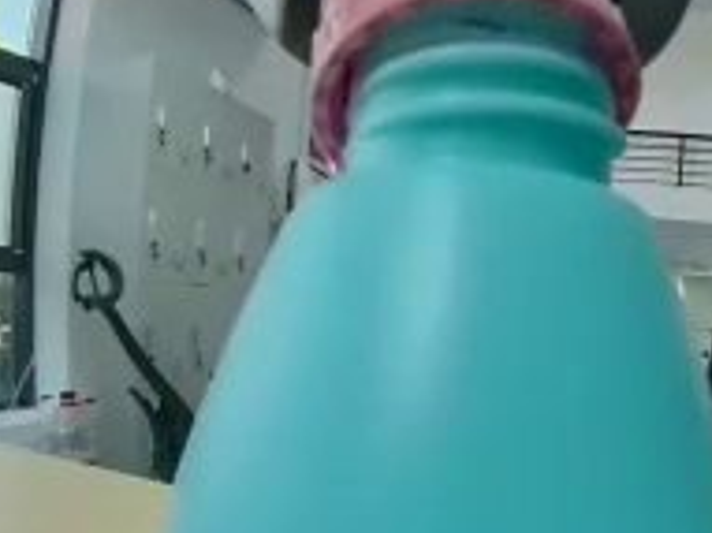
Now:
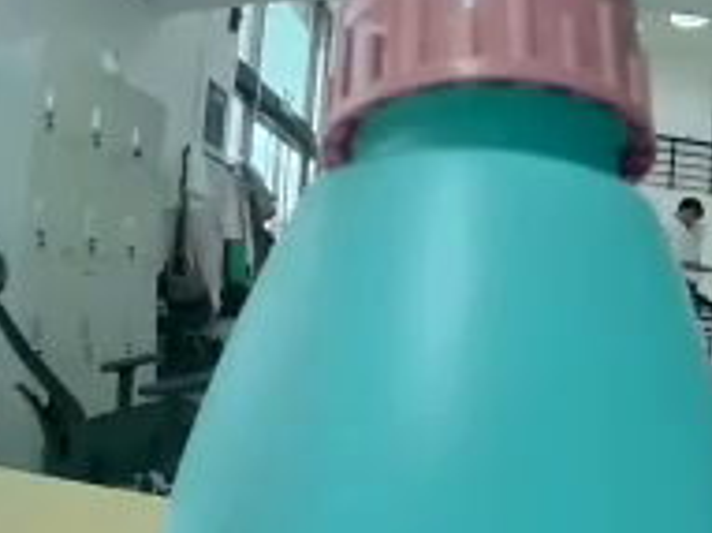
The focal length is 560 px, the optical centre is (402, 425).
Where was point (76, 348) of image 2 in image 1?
[187, 355]
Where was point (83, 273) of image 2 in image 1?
[195, 284]
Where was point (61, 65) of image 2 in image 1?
[171, 83]
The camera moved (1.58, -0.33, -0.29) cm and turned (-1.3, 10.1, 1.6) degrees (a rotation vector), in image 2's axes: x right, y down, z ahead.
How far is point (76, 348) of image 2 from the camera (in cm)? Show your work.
Same point in image 1: (187, 355)
Lens distortion: too large to triangulate
Depth ≈ 221.7 cm
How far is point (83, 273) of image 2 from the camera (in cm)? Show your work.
Same point in image 1: (195, 284)
Lens distortion: too large to triangulate
Depth ≈ 219.6 cm
